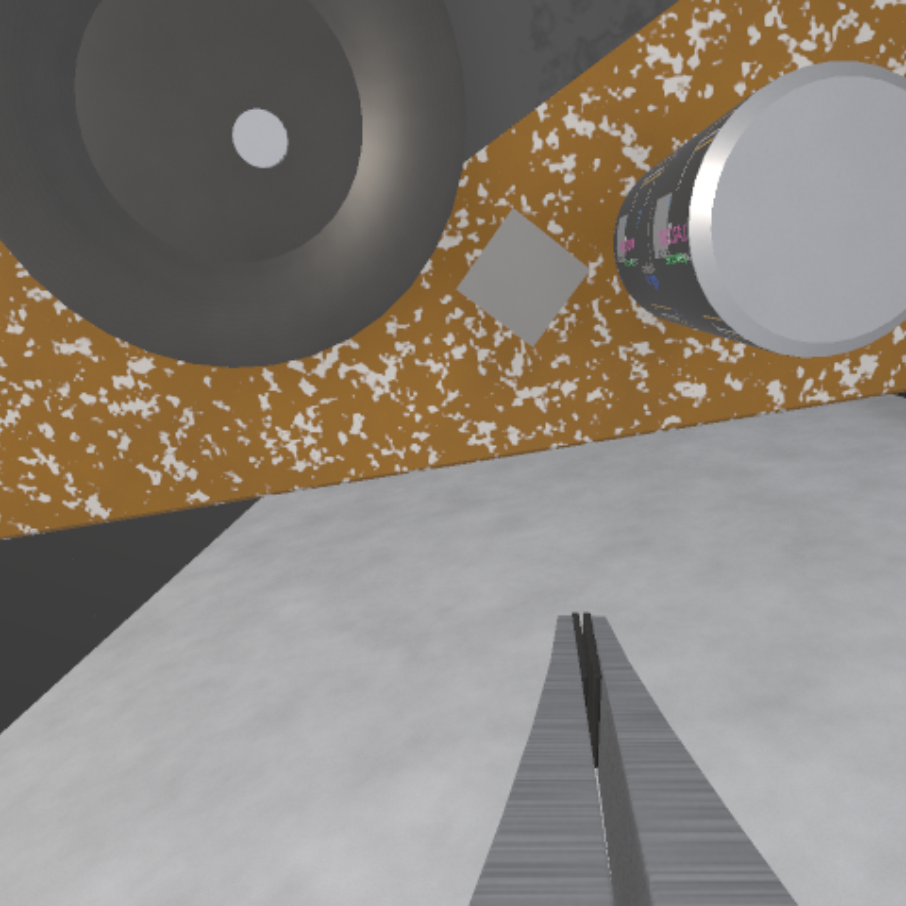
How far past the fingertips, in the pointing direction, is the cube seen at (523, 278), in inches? The cube seen at (523, 278): 5.4 in.
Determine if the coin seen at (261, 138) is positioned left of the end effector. Yes.
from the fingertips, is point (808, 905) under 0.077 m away No.
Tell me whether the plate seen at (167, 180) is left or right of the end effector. Left, that's it.
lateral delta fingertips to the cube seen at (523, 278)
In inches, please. It comes to 0.4 in left.
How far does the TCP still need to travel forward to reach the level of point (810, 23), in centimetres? 17.4 cm ahead.
